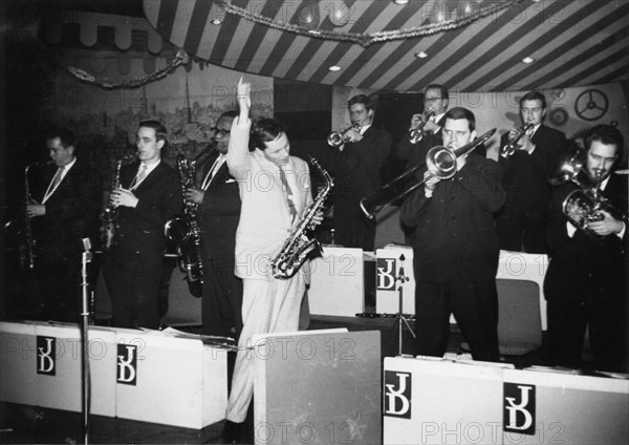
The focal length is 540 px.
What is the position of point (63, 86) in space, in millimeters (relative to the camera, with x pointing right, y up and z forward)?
(-3425, 1852, 7402)

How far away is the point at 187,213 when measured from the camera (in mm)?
5125

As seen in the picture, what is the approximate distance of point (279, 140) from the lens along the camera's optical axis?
3.36 metres

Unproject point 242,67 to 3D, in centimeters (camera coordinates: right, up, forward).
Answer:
(-105, 227, 796)

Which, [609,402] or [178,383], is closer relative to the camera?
[609,402]

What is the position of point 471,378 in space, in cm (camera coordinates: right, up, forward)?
(79, -79, 275)

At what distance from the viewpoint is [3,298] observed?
13.9 feet

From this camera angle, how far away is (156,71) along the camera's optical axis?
791 centimetres

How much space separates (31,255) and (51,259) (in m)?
0.96

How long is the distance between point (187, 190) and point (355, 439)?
2720mm

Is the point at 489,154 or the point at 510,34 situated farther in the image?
the point at 489,154

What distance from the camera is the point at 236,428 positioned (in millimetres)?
3295

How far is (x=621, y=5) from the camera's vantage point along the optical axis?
579cm

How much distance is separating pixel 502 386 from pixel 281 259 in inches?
55.5

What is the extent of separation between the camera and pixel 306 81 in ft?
27.1

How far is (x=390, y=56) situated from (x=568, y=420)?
5.66m

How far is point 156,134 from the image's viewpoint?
4.38 meters

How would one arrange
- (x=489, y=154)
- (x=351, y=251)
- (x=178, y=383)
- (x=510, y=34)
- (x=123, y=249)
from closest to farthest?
(x=178, y=383)
(x=123, y=249)
(x=351, y=251)
(x=510, y=34)
(x=489, y=154)

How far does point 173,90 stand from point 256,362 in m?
6.13

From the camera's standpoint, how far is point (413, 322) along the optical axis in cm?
501

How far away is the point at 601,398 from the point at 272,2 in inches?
192

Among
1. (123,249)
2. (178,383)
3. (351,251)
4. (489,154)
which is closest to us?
(178,383)

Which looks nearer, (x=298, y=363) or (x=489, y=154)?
(x=298, y=363)
